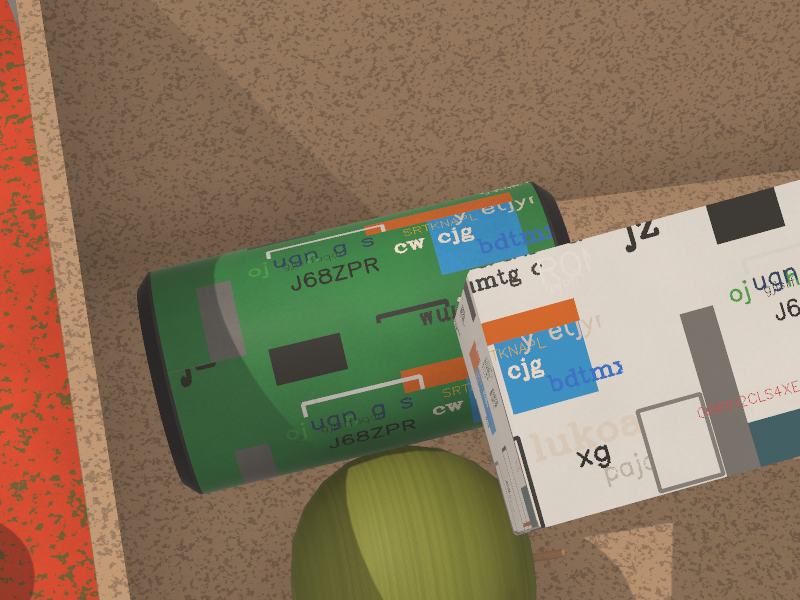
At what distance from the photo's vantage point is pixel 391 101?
75.0cm

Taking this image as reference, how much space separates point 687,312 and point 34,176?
0.363m

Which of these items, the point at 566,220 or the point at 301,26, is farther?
the point at 566,220

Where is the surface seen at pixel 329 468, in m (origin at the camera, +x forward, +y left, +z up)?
(0.717, 0.023, -0.055)

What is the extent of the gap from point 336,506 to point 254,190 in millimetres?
178

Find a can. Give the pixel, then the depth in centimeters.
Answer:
(327,337), 60.8 centimeters

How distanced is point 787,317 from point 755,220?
24 millimetres

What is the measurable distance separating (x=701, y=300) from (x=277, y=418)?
0.485 ft

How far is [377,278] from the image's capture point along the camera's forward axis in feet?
2.011

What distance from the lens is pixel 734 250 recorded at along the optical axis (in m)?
0.513

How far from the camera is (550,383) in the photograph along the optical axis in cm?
50.9

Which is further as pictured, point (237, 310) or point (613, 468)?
point (237, 310)

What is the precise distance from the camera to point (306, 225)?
785 mm

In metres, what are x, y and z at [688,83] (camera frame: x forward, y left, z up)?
(0.772, -0.101, 0.076)

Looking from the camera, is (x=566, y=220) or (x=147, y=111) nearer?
(x=147, y=111)

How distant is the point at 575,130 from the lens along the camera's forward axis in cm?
77.8

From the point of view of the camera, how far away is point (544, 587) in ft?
2.254

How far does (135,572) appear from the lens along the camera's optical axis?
68.8cm
